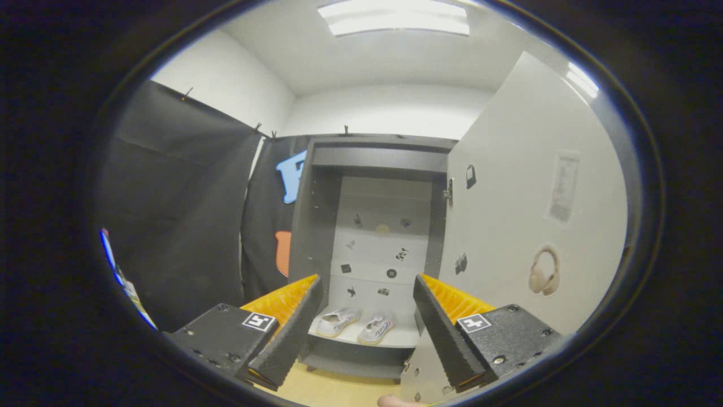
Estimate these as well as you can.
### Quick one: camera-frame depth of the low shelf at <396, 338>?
0.391 meters

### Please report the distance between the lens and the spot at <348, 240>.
0.642 meters

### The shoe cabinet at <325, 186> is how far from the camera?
0.556 meters

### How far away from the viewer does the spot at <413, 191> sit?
0.645 meters

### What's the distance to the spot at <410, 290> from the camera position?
0.562 meters

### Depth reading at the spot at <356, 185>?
0.686 meters

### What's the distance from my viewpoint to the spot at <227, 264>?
0.786 meters

